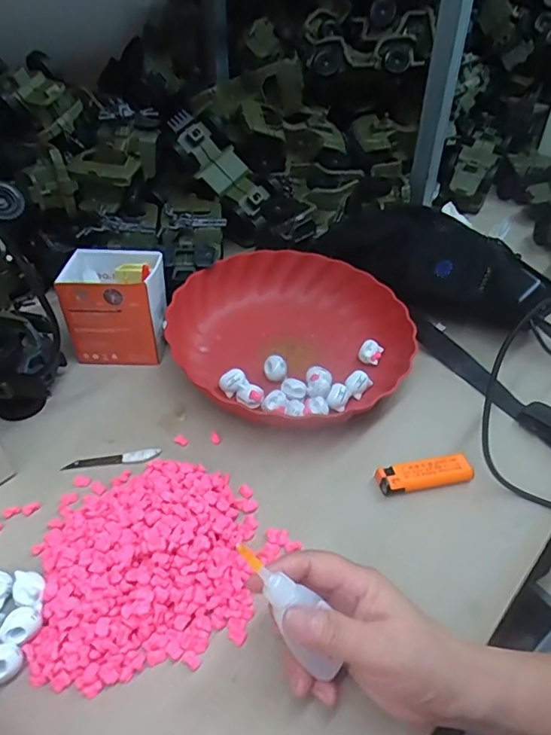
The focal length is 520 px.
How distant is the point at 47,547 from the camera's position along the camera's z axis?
38.0 cm

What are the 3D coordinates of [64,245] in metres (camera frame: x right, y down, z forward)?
(-0.250, -0.144, 0.609)

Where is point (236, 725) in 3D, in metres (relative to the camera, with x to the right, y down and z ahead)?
(-0.023, 0.212, 0.305)

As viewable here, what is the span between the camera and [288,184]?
0.765 meters

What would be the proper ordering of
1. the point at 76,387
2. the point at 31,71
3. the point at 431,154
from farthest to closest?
the point at 431,154 → the point at 31,71 → the point at 76,387

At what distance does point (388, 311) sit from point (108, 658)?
40.4 cm

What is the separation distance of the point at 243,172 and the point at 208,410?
0.388 metres

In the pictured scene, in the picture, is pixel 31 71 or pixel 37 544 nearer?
pixel 37 544

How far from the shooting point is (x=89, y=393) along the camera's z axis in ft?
1.690

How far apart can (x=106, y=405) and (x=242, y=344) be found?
0.499ft

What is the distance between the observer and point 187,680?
0.320 m

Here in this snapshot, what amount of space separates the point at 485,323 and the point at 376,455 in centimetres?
22.7

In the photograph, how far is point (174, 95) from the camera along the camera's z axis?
0.877 m

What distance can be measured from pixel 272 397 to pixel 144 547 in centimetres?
18.3

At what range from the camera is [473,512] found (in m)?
0.421

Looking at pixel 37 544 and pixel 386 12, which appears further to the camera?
pixel 386 12

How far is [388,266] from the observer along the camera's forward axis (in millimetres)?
602

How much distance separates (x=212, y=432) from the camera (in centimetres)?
46.5

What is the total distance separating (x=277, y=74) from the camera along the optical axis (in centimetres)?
80.7

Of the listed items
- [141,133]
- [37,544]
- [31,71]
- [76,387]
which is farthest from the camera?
[141,133]

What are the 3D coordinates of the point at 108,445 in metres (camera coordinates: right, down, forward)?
(-0.151, 0.070, 0.465)

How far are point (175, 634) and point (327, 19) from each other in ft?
3.190

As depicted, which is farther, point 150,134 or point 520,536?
point 150,134
